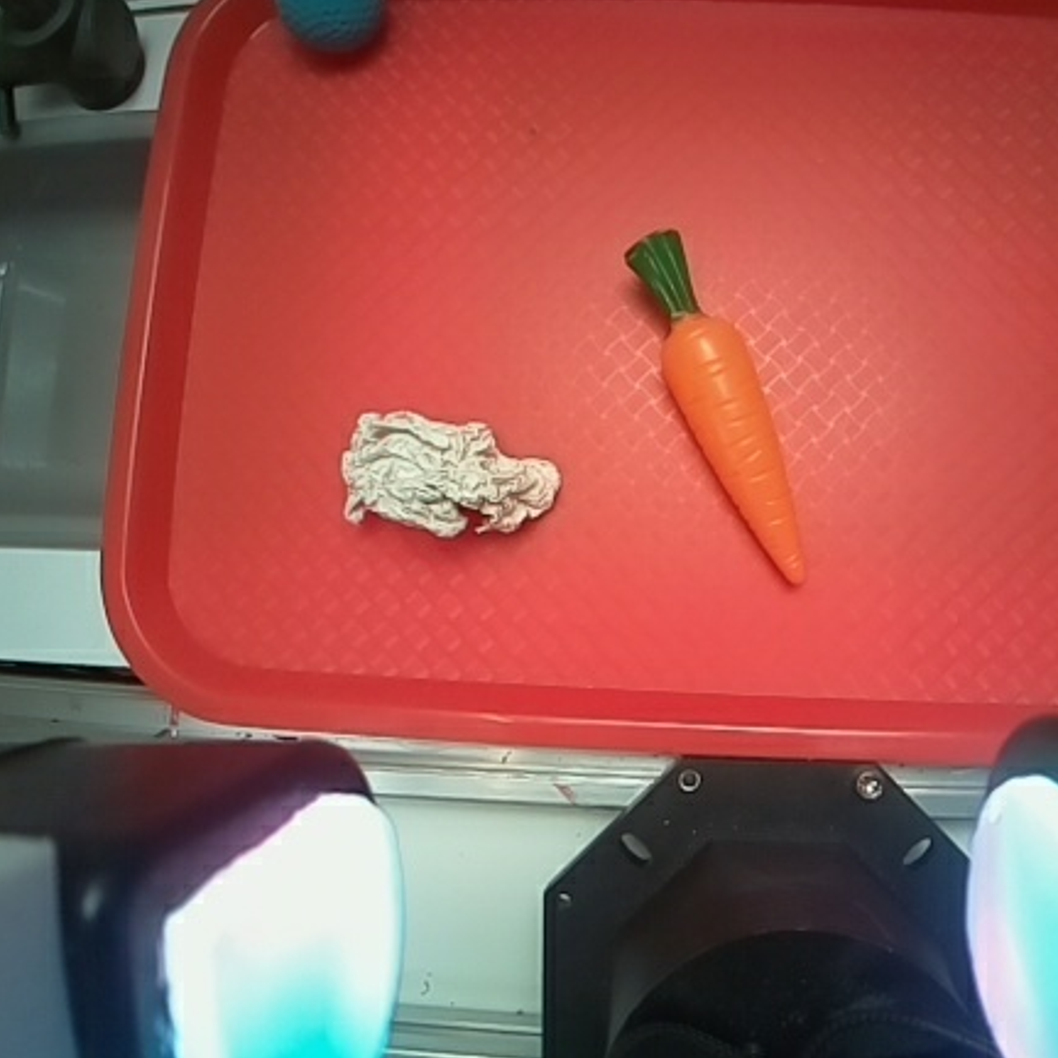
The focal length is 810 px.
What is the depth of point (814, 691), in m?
0.29
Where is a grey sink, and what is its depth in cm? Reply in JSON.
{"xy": [8, 348], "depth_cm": 30.9}
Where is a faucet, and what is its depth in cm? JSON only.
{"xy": [18, 13], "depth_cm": 27.6}
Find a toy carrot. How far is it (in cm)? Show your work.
Pixel: (728, 412)
Edge pixels: (642, 237), (802, 557)
Apparent size = √((802 - 642)² + (557 - 237)²) = 358 px
Physical size ≈ 12.5 cm
Depth = focal length × physical size / apparent size = 810 × 12.5 / 358 = 28.3 cm
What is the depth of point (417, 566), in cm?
29.6
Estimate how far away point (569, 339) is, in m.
0.30
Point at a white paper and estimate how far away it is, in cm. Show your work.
Pixel: (444, 473)
Edge pixels: (341, 461), (553, 496)
Apparent size = √((553 - 341)² + (496 - 461)²) = 215 px
Physical size ≈ 7.5 cm
Depth = focal length × physical size / apparent size = 810 × 7.5 / 215 = 28.3 cm
